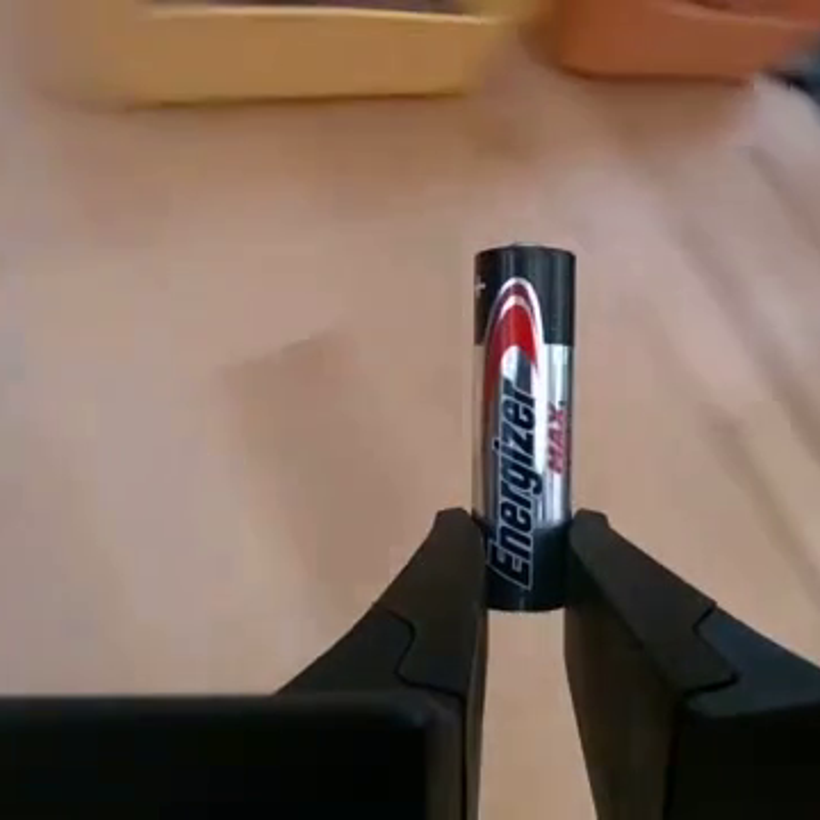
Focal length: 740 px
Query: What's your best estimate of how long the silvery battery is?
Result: Roughly 1.9 inches.
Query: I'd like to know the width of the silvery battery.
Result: Probably around 0.5 inches.
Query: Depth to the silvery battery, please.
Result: It's about 3.9 inches away.
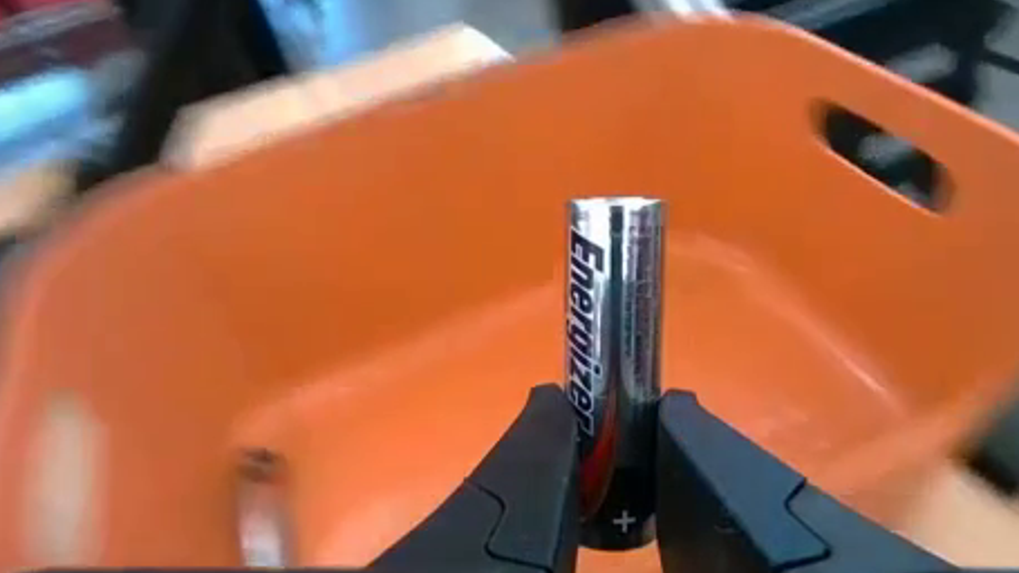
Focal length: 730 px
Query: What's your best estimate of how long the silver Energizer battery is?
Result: Roughly 1.8 inches.
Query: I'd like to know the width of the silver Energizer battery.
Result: Probably around 0.5 inches.
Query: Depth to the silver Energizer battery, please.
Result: It's about 3.7 inches away.
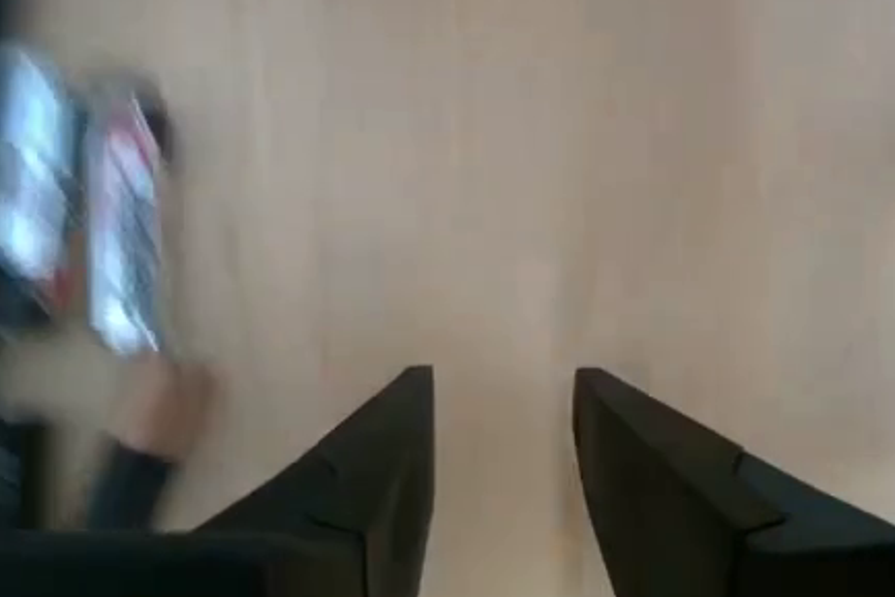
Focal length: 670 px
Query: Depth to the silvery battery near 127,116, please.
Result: It's about 5.0 inches away.
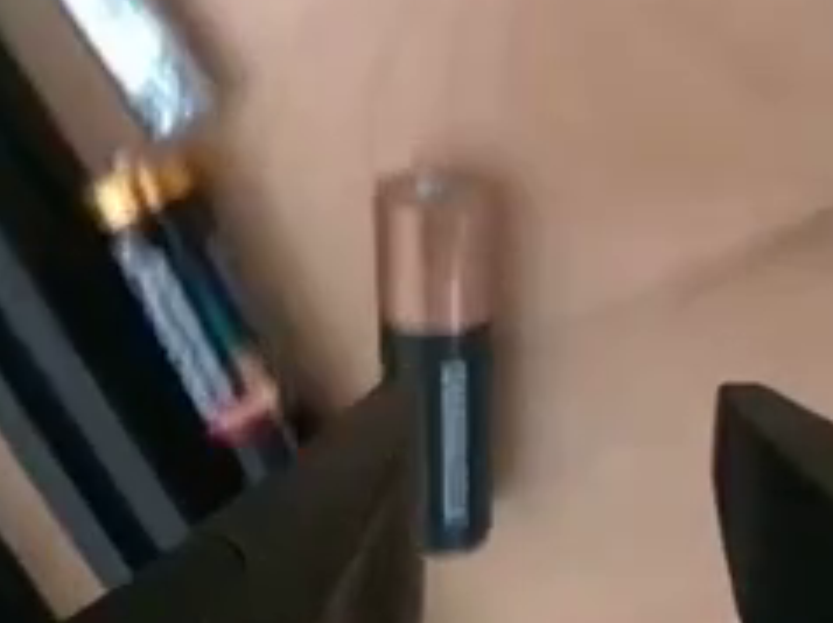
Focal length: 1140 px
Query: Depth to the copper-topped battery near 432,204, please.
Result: It's about 5.1 inches away.
